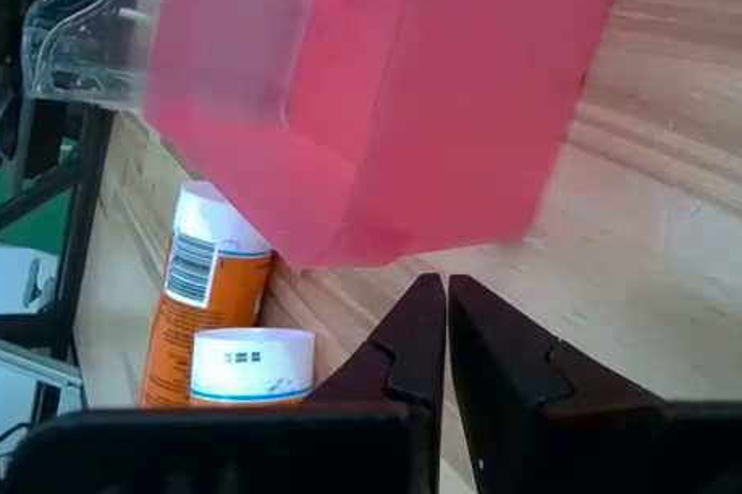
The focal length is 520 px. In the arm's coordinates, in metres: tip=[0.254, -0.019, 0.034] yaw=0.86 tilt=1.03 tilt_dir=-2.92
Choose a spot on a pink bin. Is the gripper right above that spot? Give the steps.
Pink bin: pixel (393, 75)
Going straight down, the gripper lands at: (572, 291)
Gap right in the picture ≈ 0.000 m
Gap up in the picture ≈ 0.045 m
Picture right, in the arm's axes = (cos(yaw), sin(yaw)) = (cos(0.86), sin(0.86)) = (0.652, 0.758)
Picture up, in the arm's axes = (-sin(yaw), cos(yaw)) = (-0.758, 0.652)
Move = gap right × picture right + gap up × picture up = 0.000 × (0.652, 0.758) + 0.045 × (-0.758, 0.652) = (-0.034, 0.029) m
Goal = tip + move = (0.254, -0.019) + (-0.034, 0.029) = (0.220, 0.010) m
Length of the move = √((-0.034)² + 0.029²) = 0.045 m
Lined up (within 0.02 m)? 0.045 ≥ 0.02, so no
